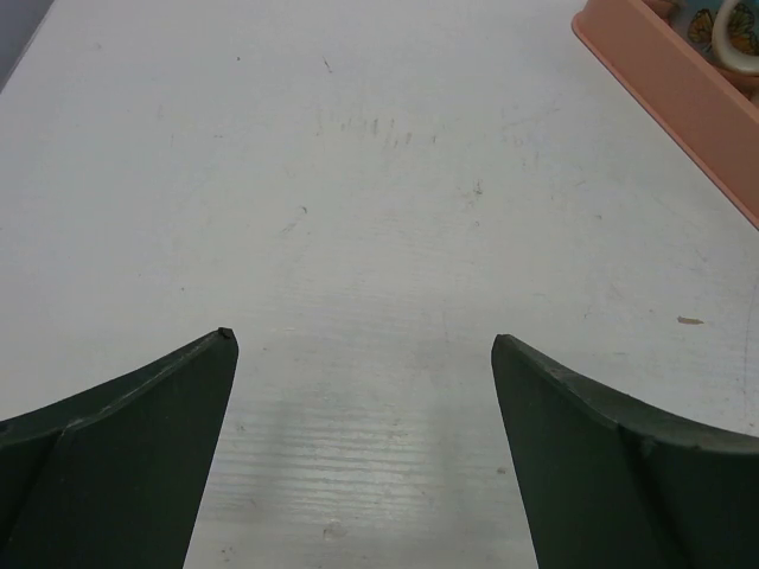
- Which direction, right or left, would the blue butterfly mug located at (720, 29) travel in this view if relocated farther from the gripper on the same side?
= right
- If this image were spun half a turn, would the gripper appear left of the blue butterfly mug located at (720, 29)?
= no
